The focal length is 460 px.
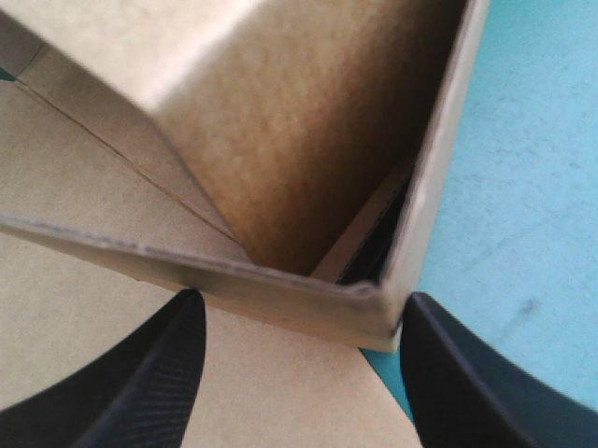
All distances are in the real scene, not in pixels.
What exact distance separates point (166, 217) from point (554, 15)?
9.74 inches

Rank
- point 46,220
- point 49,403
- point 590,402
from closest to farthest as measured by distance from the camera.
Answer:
point 49,403
point 590,402
point 46,220

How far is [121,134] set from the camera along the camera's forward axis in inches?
11.32

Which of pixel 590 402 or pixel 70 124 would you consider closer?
pixel 590 402

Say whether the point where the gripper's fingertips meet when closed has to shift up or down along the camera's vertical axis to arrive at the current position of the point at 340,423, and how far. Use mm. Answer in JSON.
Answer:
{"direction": "down", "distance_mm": 72}

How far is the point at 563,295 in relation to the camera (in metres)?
0.219

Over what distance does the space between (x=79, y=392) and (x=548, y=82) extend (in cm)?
26.3

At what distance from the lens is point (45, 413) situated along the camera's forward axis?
0.217 feet

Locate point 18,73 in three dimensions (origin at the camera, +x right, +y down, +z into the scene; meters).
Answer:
(-0.190, -0.088, 0.316)

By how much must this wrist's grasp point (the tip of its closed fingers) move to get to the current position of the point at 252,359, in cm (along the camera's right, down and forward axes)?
(-2.4, 4.8, 11.2)

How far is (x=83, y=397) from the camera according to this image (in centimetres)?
7.1

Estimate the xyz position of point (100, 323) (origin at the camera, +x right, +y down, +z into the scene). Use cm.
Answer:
(-10.7, 6.6, 25.3)

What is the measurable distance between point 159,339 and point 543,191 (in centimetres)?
21.1

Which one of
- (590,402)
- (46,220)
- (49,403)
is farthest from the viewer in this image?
(46,220)

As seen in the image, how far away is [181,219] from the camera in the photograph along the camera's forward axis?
10.37 inches

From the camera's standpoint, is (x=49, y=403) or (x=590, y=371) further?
(x=590, y=371)

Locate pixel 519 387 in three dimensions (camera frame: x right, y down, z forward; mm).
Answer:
(37, 31, 77)

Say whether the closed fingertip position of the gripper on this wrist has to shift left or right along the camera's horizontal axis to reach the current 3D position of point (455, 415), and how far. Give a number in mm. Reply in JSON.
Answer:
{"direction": "right", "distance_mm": 28}

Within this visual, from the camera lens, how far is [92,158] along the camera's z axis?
28.6 centimetres

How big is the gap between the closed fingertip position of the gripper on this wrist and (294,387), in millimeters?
120

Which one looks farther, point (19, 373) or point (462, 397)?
point (19, 373)

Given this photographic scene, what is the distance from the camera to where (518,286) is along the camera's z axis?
22.4cm

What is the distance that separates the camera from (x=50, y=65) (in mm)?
314

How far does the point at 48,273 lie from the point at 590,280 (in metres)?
0.285

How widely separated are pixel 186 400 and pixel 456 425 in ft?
0.192

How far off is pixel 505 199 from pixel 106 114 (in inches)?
9.45

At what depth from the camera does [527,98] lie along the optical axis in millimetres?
251
